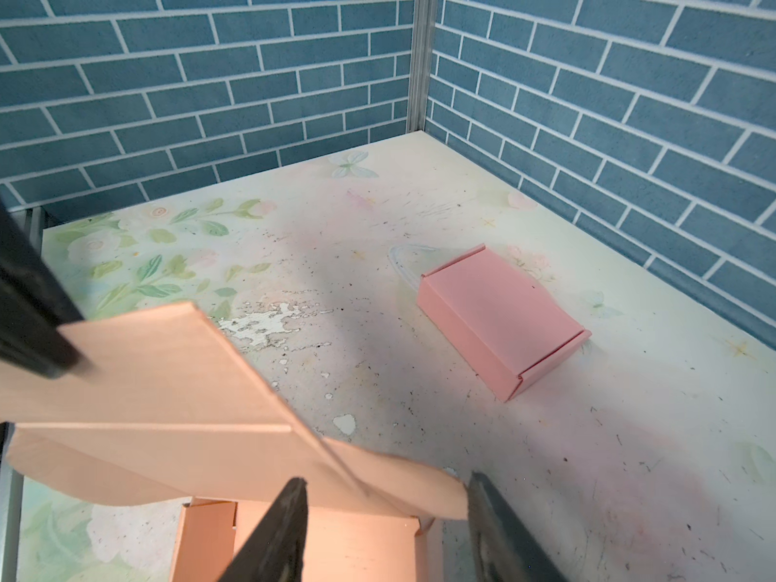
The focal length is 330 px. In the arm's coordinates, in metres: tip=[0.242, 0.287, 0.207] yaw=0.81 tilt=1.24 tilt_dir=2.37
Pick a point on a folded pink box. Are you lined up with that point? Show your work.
Folded pink box: pixel (498, 318)
Where the gripper would land, going straight down: below the image
Error right in the image ~ 0.132 m
Error up in the image ~ 0.200 m
Image right, in the arm's axes = (cos(yaw), sin(yaw)) = (cos(0.81), sin(0.81)) = (0.689, 0.724)
Image up, in the arm's axes = (-sin(yaw), cos(yaw)) = (-0.724, 0.689)
Move = error right * image right + error up * image up = 0.132 * (0.689, 0.724) + 0.200 * (-0.724, 0.689) = (-0.054, 0.233) m
Goal = tip + move = (0.242, 0.287) + (-0.054, 0.233) = (0.188, 0.520) m
Length of the move = sqrt((-0.054)**2 + 0.233**2) = 0.239 m
Lined up (within 0.02 m)? 0.239 >= 0.02, so no
